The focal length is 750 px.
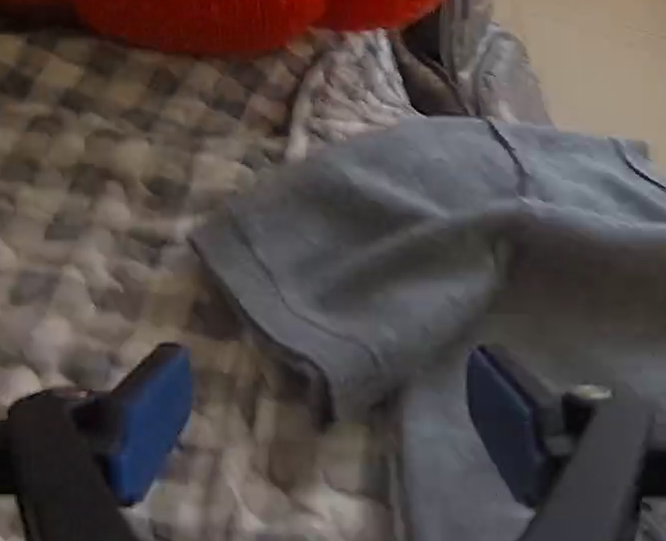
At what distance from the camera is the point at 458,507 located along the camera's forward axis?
23.1 cm

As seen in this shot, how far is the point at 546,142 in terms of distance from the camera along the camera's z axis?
0.384m

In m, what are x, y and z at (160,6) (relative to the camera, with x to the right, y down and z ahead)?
(-0.088, -0.132, 0.358)

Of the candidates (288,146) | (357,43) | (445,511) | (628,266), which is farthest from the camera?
(357,43)

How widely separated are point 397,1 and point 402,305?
21.8 centimetres

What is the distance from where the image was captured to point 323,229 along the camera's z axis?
0.292 metres

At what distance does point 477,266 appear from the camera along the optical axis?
0.289 metres

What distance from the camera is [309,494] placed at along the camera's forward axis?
23.1 cm

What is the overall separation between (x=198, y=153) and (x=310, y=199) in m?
0.069

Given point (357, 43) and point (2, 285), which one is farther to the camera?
point (357, 43)

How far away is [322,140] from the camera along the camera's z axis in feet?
1.152

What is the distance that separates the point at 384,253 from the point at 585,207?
13.0cm

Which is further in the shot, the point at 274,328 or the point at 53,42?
the point at 53,42

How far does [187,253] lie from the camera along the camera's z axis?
300 millimetres

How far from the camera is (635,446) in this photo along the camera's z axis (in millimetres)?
83

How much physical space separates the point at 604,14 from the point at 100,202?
1.580 metres

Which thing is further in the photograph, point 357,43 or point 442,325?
point 357,43

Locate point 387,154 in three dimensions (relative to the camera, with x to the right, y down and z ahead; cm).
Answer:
(2.4, -5.0, 32.1)

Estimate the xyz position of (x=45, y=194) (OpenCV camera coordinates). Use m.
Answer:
(-0.124, -0.031, 0.308)

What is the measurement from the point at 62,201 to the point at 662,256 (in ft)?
0.853

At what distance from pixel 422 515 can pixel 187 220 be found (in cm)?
15.7

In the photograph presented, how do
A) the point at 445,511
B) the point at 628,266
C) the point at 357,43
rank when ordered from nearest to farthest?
the point at 445,511 → the point at 628,266 → the point at 357,43

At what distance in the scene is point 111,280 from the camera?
28.4 centimetres
